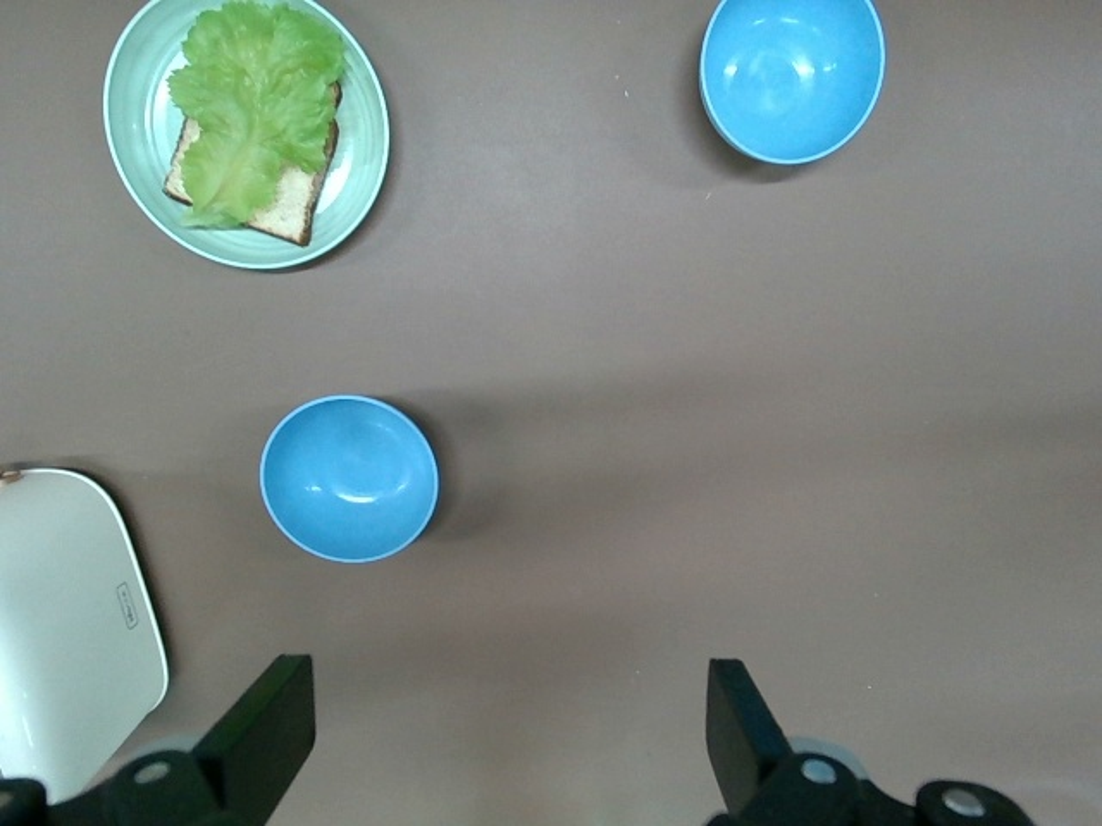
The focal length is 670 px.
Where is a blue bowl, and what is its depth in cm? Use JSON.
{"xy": [789, 67], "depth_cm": 50.5}
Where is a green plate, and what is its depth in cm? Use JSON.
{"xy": [143, 121], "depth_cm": 48.1}
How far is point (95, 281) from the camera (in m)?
0.511
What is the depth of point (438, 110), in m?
0.502
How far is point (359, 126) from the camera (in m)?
0.491
